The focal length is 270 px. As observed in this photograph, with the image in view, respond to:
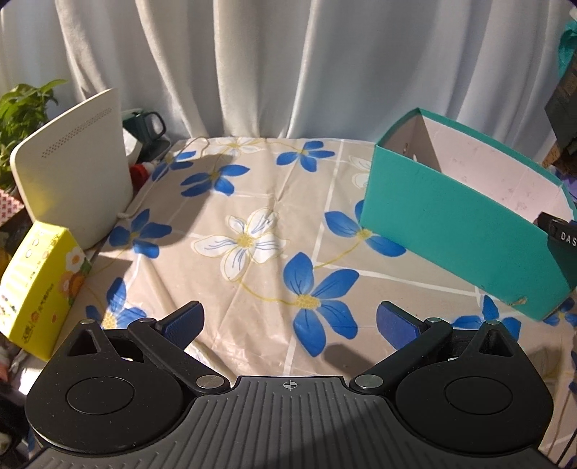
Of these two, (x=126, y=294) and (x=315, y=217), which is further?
(x=315, y=217)

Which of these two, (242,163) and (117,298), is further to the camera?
(242,163)

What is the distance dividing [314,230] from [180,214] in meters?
0.178

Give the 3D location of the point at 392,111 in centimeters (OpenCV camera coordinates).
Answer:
(20.0, -24.5, 45.3)

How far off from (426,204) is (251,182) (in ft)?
0.795

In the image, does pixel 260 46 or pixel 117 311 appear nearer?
pixel 117 311

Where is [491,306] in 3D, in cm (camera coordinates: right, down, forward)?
(23.3, 7.9, 23.8)

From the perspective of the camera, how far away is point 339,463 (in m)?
0.037

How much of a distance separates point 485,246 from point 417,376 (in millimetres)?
236

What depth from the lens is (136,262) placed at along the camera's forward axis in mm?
282

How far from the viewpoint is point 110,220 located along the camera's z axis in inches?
12.76

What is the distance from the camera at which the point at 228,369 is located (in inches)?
8.14

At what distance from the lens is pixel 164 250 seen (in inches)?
11.70

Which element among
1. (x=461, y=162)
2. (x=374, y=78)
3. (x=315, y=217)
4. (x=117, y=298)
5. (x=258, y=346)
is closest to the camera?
(x=258, y=346)

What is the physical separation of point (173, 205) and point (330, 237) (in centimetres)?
22.1

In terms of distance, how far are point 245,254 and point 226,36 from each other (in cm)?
33.8

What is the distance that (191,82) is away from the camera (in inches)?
16.38

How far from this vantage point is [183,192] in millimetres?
375

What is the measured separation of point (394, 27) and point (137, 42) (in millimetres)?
456

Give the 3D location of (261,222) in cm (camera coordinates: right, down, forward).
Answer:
(-3.3, -1.8, 32.4)

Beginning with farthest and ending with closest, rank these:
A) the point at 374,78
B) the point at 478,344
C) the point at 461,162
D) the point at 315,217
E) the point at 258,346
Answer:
the point at 374,78
the point at 461,162
the point at 315,217
the point at 258,346
the point at 478,344

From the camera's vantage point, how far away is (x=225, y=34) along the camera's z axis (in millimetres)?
324

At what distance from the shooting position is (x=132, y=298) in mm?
249
